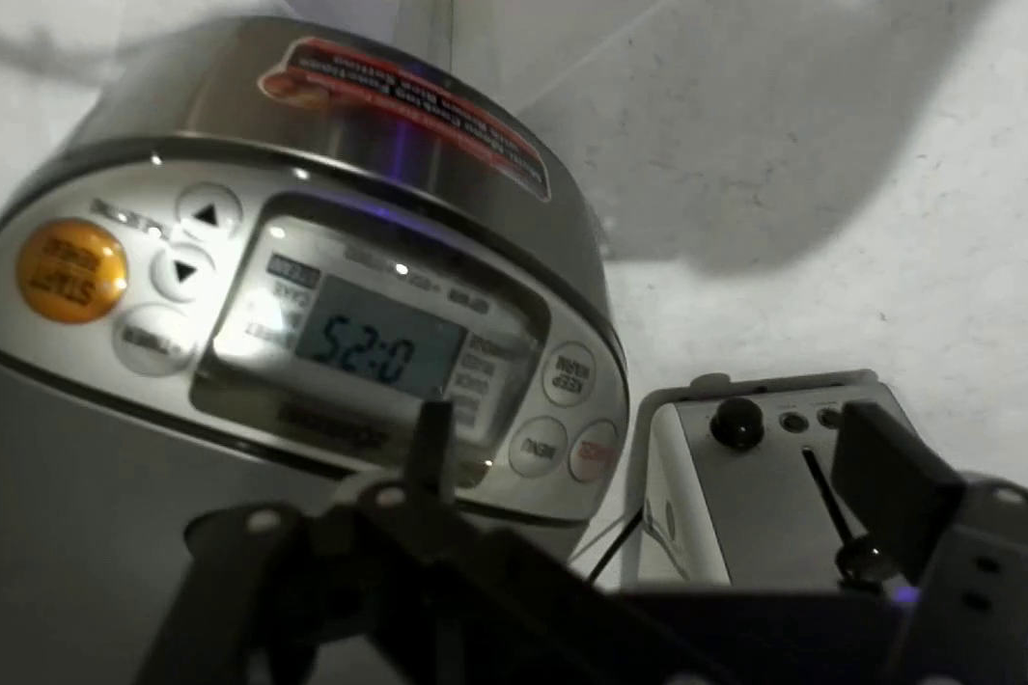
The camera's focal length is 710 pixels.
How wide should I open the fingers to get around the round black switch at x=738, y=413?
My estimate is 3.0cm.

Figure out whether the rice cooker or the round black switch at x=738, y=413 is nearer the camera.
I'd say the rice cooker.

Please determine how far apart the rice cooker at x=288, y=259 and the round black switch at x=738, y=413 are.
Looks like 29.9cm.

